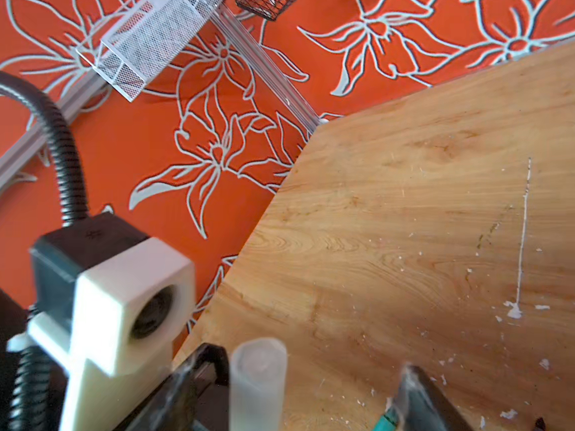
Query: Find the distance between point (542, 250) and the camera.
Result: around 30.0 cm
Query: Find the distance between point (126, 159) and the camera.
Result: around 68.0 cm
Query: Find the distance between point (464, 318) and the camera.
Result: around 31.7 cm
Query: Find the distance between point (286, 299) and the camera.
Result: around 53.6 cm
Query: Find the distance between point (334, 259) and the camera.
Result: around 50.6 cm
